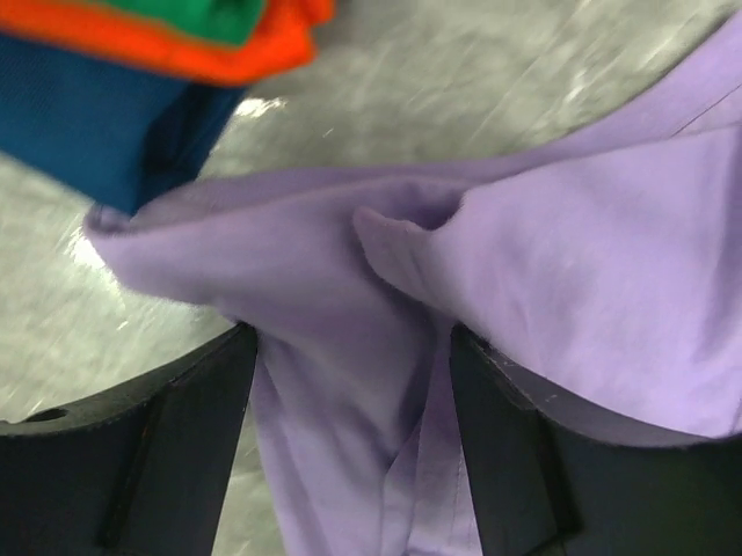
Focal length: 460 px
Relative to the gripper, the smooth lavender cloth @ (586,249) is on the right.
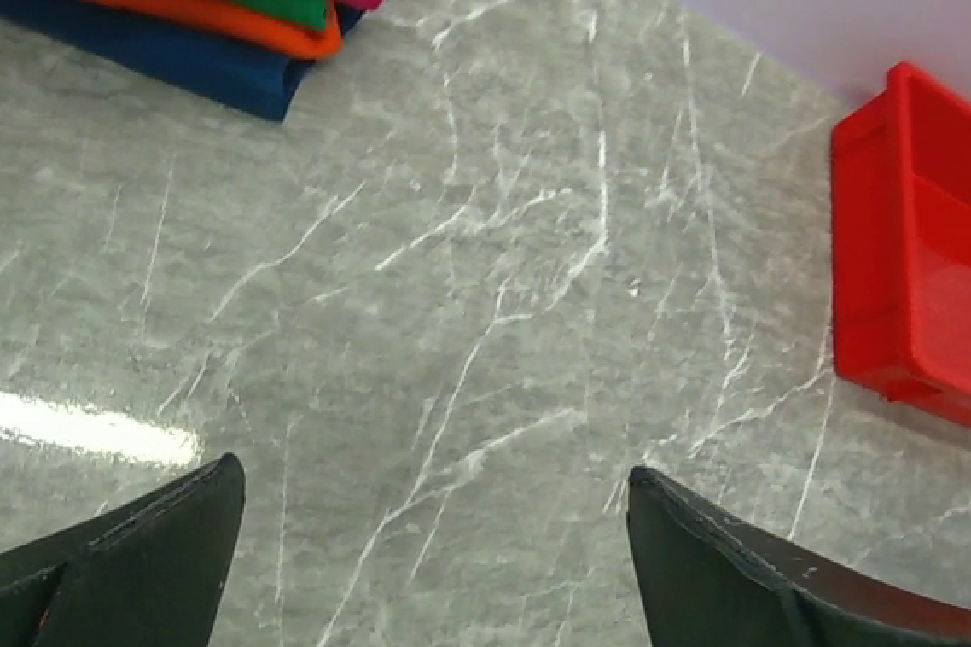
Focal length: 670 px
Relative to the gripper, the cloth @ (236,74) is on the left.
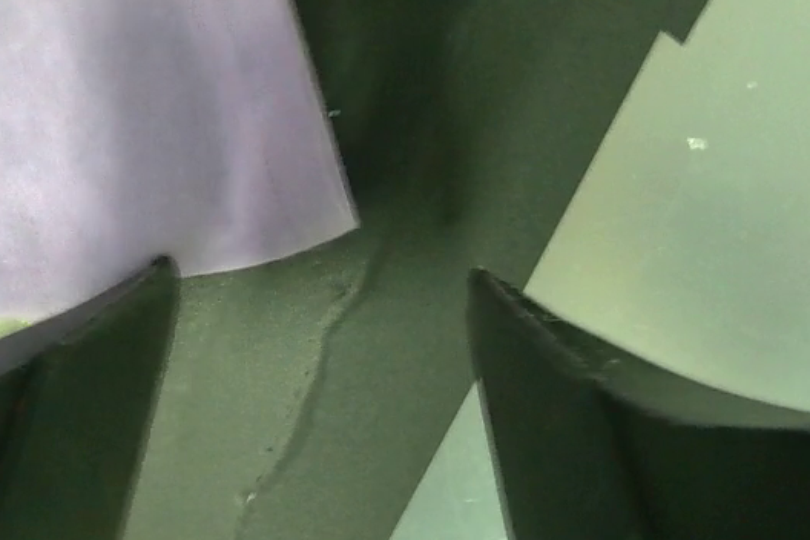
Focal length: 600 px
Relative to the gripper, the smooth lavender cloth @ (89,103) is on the left.
